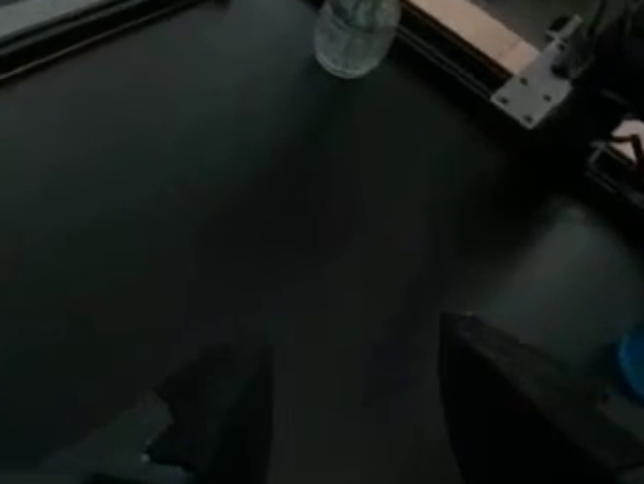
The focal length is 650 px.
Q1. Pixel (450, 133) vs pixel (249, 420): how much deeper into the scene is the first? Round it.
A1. 22 inches

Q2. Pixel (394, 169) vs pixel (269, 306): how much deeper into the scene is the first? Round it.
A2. 5 inches

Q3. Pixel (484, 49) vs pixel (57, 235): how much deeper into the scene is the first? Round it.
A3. 12 inches

